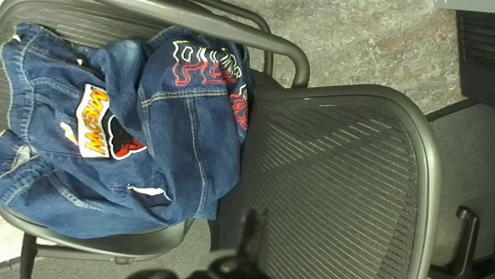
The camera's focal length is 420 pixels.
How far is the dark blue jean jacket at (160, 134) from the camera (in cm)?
76.5
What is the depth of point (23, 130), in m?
0.772
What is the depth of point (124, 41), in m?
0.734
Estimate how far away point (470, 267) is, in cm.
178.8
